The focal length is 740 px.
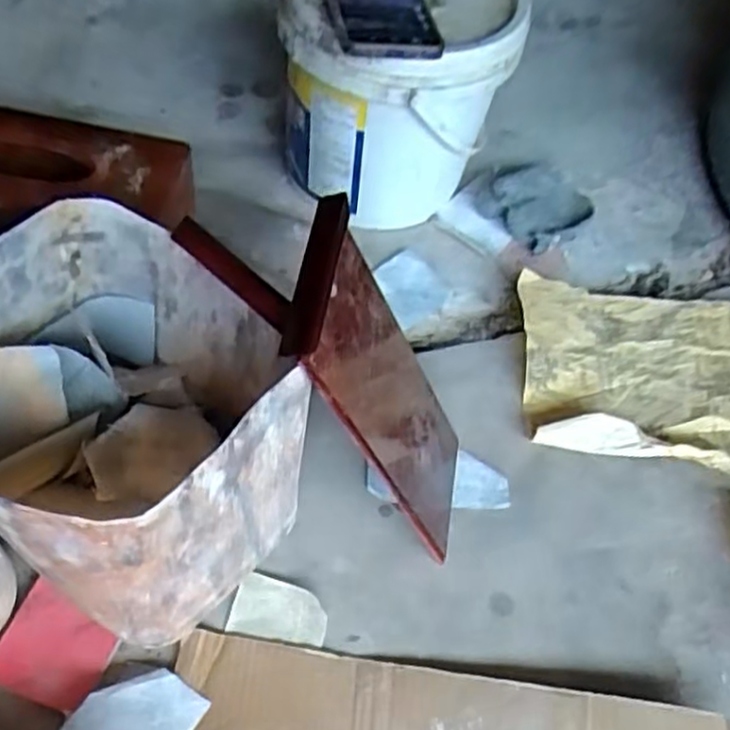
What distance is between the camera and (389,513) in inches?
22.53

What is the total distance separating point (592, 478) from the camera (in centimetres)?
61.8

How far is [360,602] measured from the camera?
1.725ft

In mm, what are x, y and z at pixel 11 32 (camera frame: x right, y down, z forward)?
(-404, -375, 857)

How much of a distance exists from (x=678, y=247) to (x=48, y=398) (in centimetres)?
61.9

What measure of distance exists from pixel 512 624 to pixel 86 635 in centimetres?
30.2

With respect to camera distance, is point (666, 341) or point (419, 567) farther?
point (666, 341)

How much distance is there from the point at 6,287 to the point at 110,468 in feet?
0.454

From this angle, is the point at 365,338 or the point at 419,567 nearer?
the point at 365,338

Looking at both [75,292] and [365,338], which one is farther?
[75,292]

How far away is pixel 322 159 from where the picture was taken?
0.689m

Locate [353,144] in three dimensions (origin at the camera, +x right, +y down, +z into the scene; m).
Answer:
(-0.013, -0.181, 0.656)

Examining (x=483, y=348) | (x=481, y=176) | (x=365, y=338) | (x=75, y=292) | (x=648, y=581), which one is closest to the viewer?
(x=365, y=338)

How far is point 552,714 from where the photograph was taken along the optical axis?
48.7cm

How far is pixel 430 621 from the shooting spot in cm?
52.4

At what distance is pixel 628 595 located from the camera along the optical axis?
0.566m

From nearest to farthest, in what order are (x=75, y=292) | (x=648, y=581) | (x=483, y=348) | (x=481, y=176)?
(x=75, y=292)
(x=648, y=581)
(x=483, y=348)
(x=481, y=176)

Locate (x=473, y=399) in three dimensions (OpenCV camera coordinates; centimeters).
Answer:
(8.8, 3.2, 64.1)

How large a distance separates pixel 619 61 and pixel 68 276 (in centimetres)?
70.1

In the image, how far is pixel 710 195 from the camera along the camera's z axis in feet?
2.738

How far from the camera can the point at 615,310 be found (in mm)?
728

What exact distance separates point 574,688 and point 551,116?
0.589 meters

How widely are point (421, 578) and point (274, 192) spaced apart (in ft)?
1.336
